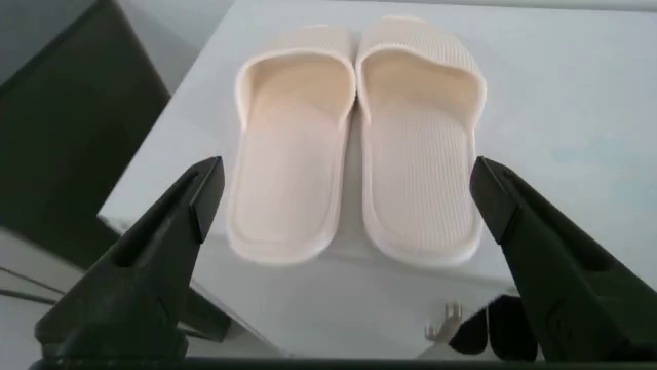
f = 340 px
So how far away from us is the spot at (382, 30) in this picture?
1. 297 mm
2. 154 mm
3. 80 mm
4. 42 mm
1. 297 mm
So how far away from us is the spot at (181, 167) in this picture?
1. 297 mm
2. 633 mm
1. 297 mm
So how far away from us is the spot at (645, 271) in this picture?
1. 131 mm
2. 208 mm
2. 208 mm
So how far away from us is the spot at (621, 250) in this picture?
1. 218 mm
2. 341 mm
1. 218 mm
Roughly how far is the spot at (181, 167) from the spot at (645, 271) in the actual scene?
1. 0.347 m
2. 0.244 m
1. 0.347 m
